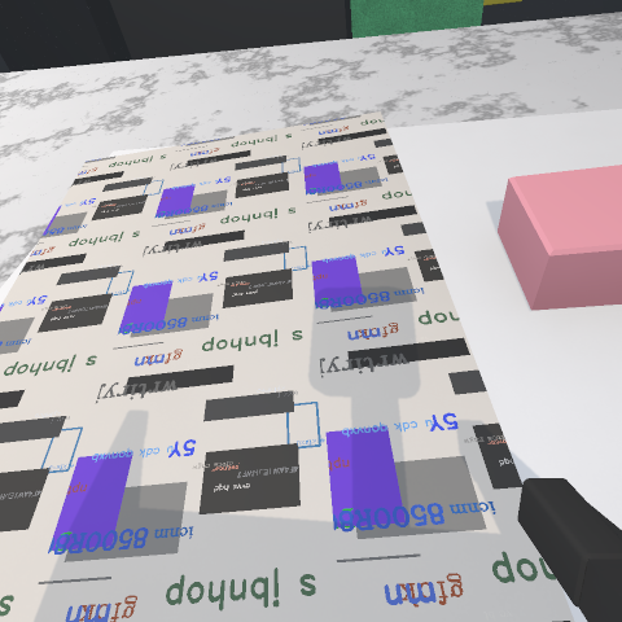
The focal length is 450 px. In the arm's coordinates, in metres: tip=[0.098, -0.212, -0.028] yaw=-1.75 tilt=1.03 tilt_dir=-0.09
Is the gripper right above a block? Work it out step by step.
Block: pixel (609, 233)
Going straight down, the gripper lands at: (289, 571)
Error right in the image ≈ 0.112 m
Error up in the image ≈ 0.089 m
Image right, in the arm's axes = (cos(yaw), sin(yaw)) = (cos(-1.75), sin(-1.75)) = (-0.178, -0.984)
Image up, in the arm's axes = (-sin(yaw), cos(yaw)) = (0.984, -0.178)
Move = error right × image right + error up × image up = 0.112 × (-0.178, -0.984) + 0.089 × (0.984, -0.178) = (0.068, -0.126) m
New position = tip + move = (0.098, -0.212) + (0.068, -0.126) = (0.166, -0.338) m
Length of the move = √(0.068² + (-0.126)²) = 0.143 m
Lined up (within 0.02 m)? 0.143 ≥ 0.02, so no
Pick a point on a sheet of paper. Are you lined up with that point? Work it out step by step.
Sheet of paper: pixel (231, 408)
Going straight down, the gripper lands at: (289, 571)
Error right in the image ≈ -0.022 m
Error up in the image ≈ 0.053 m
Image right, in the arm's axes = (cos(yaw), sin(yaw)) = (cos(-1.75), sin(-1.75)) = (-0.178, -0.984)
Image up, in the arm's axes = (-sin(yaw), cos(yaw)) = (0.984, -0.178)
Move = error right × image right + error up × image up = -0.022 × (-0.178, -0.984) + 0.053 × (0.984, -0.178) = (0.056, 0.012) m
New position = tip + move = (0.098, -0.212) + (0.056, 0.012) = (0.154, -0.200) m
Length of the move = √(0.056² + 0.012²) = 0.057 m
Lined up (within 0.02 m)? 0.057 ≥ 0.02, so no
